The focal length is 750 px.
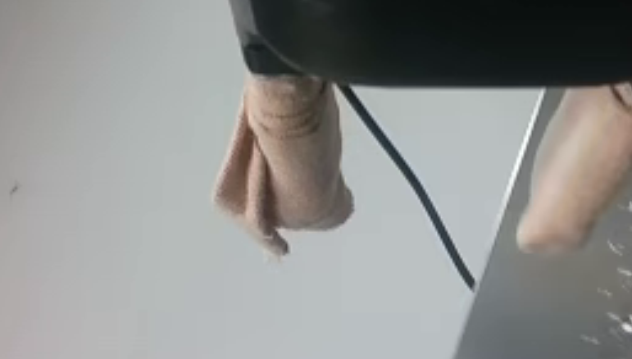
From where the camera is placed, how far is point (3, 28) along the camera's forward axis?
4.895ft

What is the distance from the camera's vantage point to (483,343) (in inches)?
11.96

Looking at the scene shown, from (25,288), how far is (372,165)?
0.577 metres

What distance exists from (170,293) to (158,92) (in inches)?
14.21

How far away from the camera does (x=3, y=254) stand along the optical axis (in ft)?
4.191

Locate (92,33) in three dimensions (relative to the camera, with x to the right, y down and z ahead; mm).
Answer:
(-408, -270, 1426)

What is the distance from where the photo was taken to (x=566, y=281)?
30.4 cm

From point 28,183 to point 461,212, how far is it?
2.395 feet

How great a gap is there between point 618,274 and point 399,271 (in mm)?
796

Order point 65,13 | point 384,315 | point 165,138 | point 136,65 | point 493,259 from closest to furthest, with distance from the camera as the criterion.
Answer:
point 493,259
point 384,315
point 165,138
point 136,65
point 65,13

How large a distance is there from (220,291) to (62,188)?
13.63 inches

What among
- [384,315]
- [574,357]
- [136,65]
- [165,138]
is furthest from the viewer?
[136,65]

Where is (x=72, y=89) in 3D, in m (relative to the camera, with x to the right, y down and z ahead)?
(-0.428, -0.160, 1.381)

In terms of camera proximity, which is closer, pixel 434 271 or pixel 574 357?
pixel 574 357

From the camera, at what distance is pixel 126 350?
1.157 meters

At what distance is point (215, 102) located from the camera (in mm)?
1280

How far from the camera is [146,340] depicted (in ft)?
3.788

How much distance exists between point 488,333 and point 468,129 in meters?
0.884

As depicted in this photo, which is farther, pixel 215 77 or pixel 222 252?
pixel 215 77

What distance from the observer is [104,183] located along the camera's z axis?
1.280 meters

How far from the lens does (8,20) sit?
1496mm

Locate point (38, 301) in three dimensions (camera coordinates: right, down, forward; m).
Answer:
(-0.427, 0.188, 1.225)

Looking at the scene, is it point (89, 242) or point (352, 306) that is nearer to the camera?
point (352, 306)
